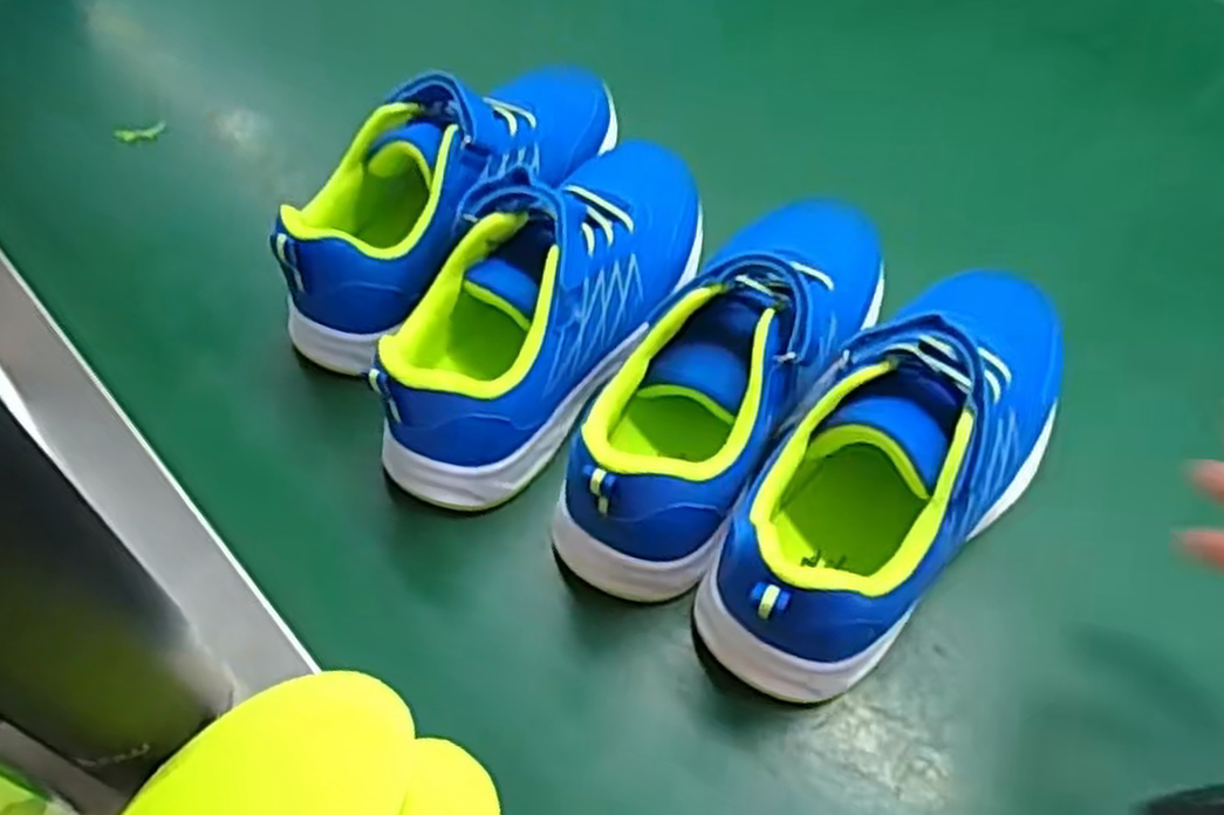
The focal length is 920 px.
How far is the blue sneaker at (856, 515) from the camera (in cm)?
38.9
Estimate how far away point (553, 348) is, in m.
0.414
